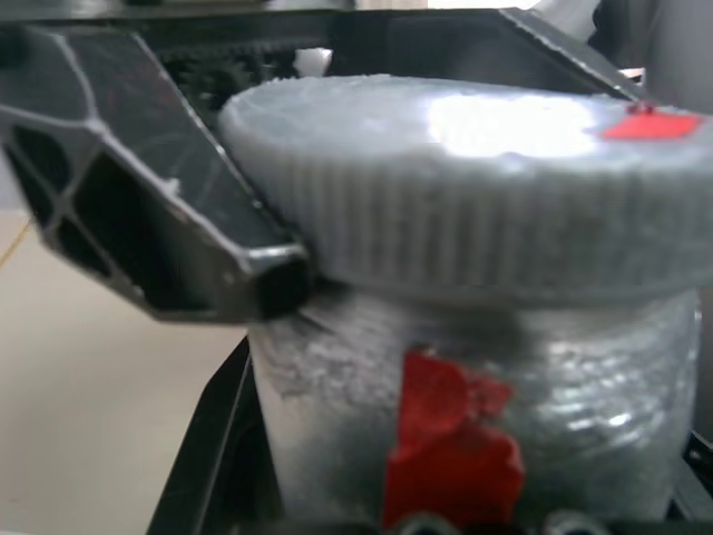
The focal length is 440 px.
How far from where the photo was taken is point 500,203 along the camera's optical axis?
1.87 inches

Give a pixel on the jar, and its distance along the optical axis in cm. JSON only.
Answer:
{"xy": [469, 418], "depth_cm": 5.5}

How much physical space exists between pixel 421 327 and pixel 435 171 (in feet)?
0.068

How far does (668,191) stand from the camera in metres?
0.046

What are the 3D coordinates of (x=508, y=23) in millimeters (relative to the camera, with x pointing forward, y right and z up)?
(74, 26, 42)

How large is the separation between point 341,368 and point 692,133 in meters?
0.053

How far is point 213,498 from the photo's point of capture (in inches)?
2.18

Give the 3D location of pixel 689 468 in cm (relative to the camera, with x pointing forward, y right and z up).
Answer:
(6.4, 4.9, -2.9)

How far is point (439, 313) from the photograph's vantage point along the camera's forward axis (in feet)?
0.184

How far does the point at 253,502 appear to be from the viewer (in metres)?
0.061

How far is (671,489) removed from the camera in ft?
0.205

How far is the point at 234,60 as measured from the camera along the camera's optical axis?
0.078m

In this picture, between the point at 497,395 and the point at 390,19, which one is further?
the point at 390,19

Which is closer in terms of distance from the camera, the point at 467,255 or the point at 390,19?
the point at 467,255

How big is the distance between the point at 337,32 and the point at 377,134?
0.036m

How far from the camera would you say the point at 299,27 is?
77 mm

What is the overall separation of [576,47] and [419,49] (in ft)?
0.085
